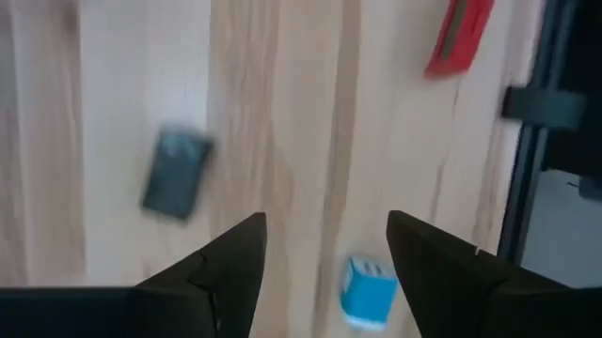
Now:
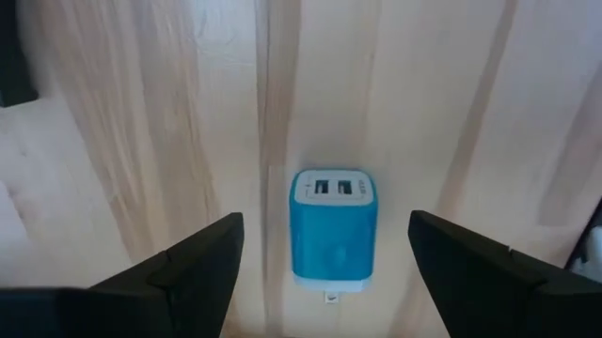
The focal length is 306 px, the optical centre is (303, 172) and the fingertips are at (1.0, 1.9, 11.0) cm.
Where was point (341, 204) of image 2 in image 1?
[379, 278]
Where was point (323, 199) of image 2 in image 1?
[368, 274]
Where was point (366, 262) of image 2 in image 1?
[385, 311]
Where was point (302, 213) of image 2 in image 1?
[356, 278]
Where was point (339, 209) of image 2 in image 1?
[377, 280]
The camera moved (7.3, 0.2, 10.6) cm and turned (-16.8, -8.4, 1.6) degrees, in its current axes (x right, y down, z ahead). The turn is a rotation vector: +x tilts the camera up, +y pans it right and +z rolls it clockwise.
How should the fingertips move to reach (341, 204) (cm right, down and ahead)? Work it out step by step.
In image 1: (379, 278)
Lens distortion: small
Corrected for the turn = (379, 278) rotated by (16.8, 8.4, -1.6) degrees = (425, 184)
Disparity in x = 425 - 341 = 84 px
Pixels from centre = 425 - 303 = 122 px
Depth = (focal length * move right - pixels from centre * move ahead) / disparity = (306 * 7.3 - 122 * 10.6) / 84 = (2233.8 - 1293.2) / 84 = 940.6 / 84 = 11.2 cm
Right of the camera = (x - centre x) * depth / focal length = (341 - 303) * 11.2 / 306 = 1.4 cm
Down from the camera = (y - centre y) * depth / focal length = (204 - 172) * 11.2 / 306 = 1.2 cm
Offset = (right, down, depth) - fingertips = (1.4, 1.2, 11.2) - (1.0, 1.9, 11.0) = (0.4, -0.7, 0.2) cm
If I closed now, would that point be between the fingertips? yes
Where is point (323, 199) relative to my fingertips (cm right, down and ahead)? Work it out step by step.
In image 1: (368, 274)
Lens distortion: small
Corrected for the turn = (368, 274) rotated by (16.8, 8.4, -1.6) degrees = (414, 180)
Disparity in x = 414 - 323 = 91 px
Pixels from centre = 414 - 303 = 111 px
Depth = (focal length * move right - pixels from centre * move ahead) / disparity = (306 * 7.3 - 111 * 10.6) / 91 = (2233.8 - 1176.6) / 91 = 1057.2 / 91 = 11.6 cm
Right of the camera = (x - centre x) * depth / focal length = (323 - 303) * 11.6 / 306 = 0.8 cm
Down from the camera = (y - centre y) * depth / focal length = (199 - 172) * 11.6 / 306 = 1.0 cm
Offset = (right, down, depth) - fingertips = (0.8, 1.0, 11.6) - (1.0, 1.9, 11.0) = (-0.2, -0.9, 0.6) cm
If I closed now, would that point be between the fingertips? maybe
